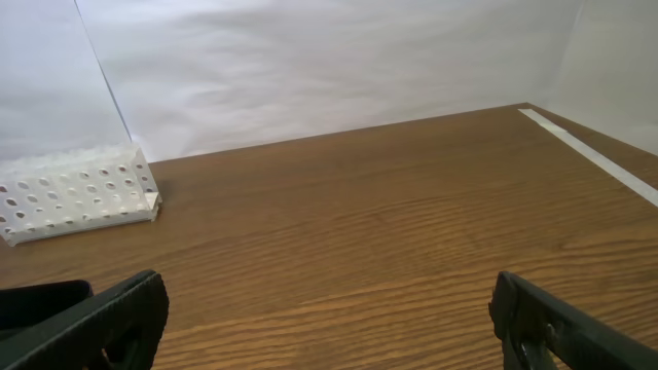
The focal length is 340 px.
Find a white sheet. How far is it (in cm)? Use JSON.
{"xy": [239, 73], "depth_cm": 56.0}
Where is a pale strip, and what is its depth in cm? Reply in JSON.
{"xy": [620, 174], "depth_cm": 45.3}
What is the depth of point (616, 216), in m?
0.384
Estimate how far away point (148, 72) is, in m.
0.535
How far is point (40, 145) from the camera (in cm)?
55.2
